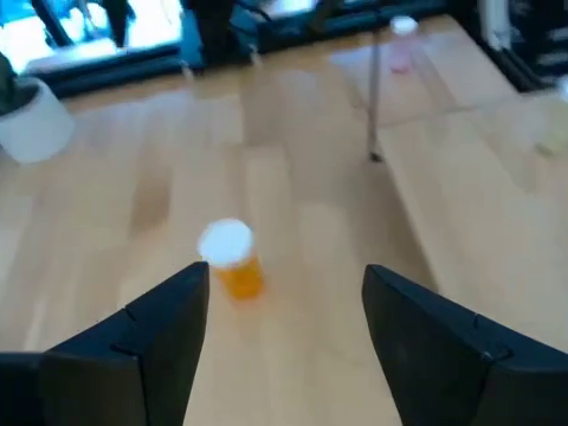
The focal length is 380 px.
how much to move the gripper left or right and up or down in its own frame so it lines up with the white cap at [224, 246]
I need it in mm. Left by 34 mm, down by 72 mm
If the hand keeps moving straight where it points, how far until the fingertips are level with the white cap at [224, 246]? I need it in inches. 7.3 in
